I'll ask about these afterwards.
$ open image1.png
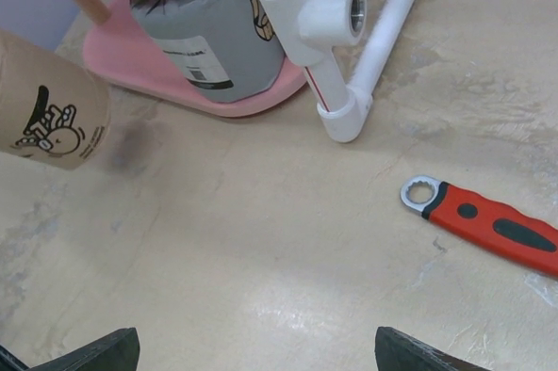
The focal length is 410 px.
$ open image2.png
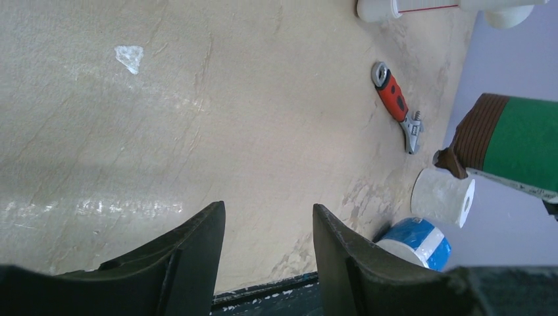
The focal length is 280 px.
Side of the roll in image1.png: left.
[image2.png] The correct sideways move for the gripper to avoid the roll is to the left.
